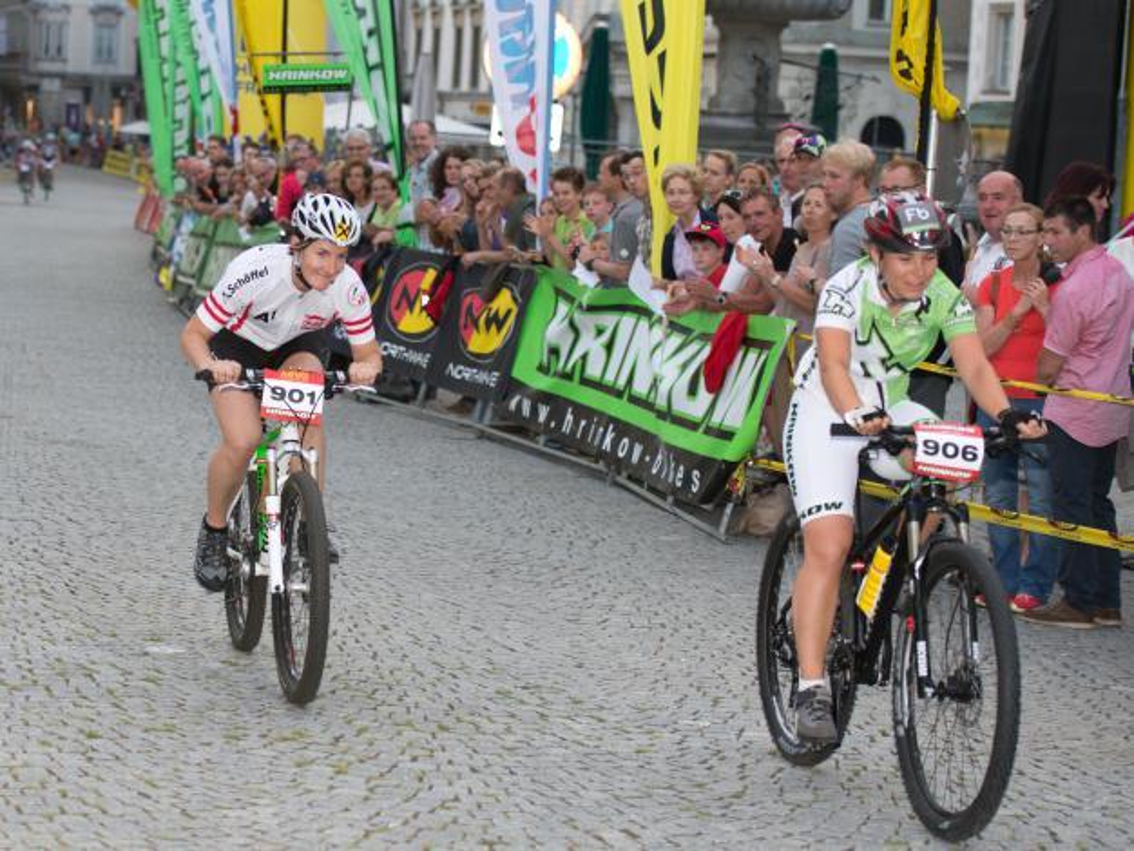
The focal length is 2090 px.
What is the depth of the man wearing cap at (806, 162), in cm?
1269.5
